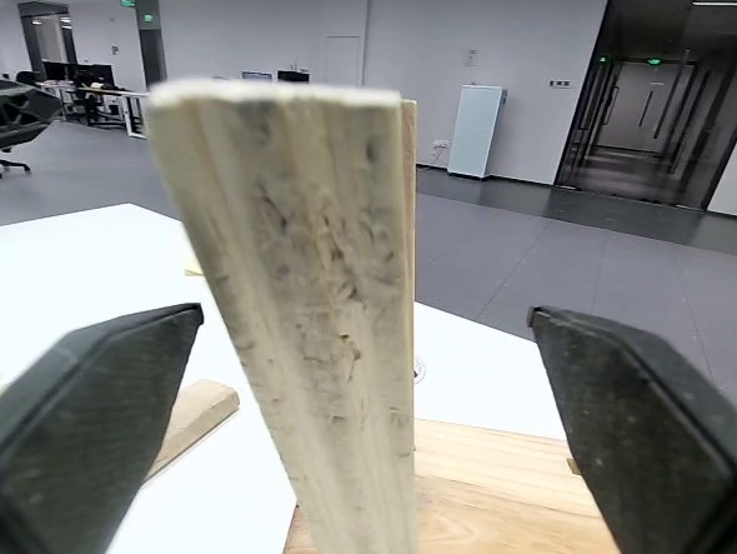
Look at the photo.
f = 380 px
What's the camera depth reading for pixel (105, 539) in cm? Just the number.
6.7

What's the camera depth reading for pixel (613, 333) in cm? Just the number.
7.2

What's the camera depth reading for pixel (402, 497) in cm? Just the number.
12.2

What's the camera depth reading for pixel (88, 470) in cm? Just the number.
6.3

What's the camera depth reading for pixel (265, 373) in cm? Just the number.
8.6

